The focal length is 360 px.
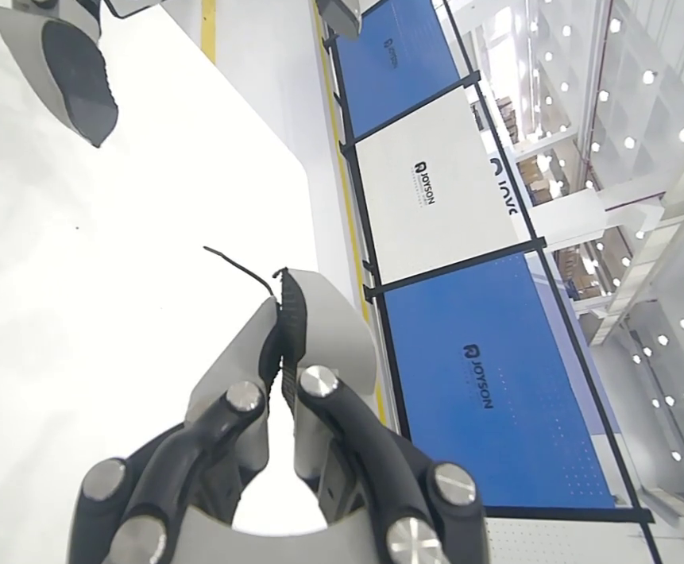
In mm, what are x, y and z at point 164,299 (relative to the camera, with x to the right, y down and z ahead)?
(-154, 16, 291)

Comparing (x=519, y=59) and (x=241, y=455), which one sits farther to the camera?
(x=519, y=59)

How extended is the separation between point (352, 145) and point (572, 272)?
3.899 metres

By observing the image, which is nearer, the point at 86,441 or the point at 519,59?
the point at 86,441

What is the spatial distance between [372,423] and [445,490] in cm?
1.8

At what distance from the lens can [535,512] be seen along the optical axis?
4.804ft

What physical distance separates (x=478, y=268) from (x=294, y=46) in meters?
1.751

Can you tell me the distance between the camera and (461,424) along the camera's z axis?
5.568 ft

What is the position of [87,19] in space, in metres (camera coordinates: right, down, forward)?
(-0.104, -0.106, 0.138)

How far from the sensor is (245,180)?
0.424m

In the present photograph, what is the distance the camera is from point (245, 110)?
0.459 metres

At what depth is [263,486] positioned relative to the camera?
12.96 inches

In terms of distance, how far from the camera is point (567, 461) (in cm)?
148.5

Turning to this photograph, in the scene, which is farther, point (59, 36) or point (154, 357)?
point (154, 357)

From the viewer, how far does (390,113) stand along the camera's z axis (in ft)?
8.399

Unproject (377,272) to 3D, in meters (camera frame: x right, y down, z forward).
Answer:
(0.204, -0.049, 2.250)

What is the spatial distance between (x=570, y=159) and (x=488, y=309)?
14.024 feet

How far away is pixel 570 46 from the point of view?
4343 mm

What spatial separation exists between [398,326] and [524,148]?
4.335m

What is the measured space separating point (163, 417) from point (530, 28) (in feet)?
19.685

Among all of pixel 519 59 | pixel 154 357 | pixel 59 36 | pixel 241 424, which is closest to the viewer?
pixel 241 424

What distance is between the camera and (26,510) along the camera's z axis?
17.9 cm

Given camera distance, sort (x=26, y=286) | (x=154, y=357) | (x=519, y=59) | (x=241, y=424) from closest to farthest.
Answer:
1. (x=241, y=424)
2. (x=26, y=286)
3. (x=154, y=357)
4. (x=519, y=59)
